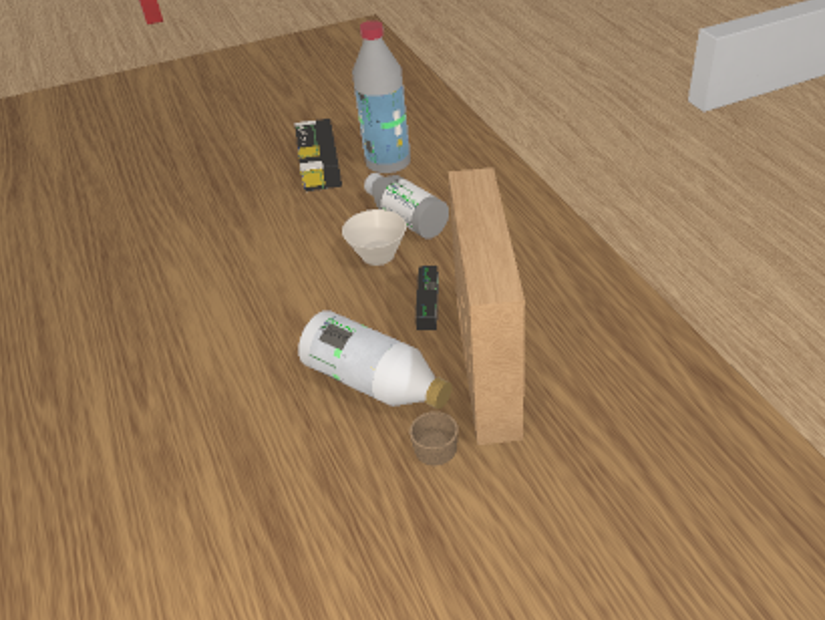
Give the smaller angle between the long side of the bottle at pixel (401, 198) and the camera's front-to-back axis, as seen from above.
37 deg
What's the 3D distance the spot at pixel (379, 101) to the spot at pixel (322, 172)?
128 millimeters
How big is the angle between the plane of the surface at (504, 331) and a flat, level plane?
90 deg
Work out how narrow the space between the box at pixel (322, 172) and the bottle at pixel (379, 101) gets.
40 millimeters
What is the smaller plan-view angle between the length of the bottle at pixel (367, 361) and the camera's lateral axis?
35 deg
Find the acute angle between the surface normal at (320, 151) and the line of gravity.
0 deg
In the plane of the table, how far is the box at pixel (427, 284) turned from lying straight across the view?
87 deg
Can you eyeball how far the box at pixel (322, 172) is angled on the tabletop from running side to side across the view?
81 deg
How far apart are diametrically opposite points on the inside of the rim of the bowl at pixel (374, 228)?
78 millimeters
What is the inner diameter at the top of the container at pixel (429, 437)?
43 millimeters
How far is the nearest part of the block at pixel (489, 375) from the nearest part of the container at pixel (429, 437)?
18 millimeters
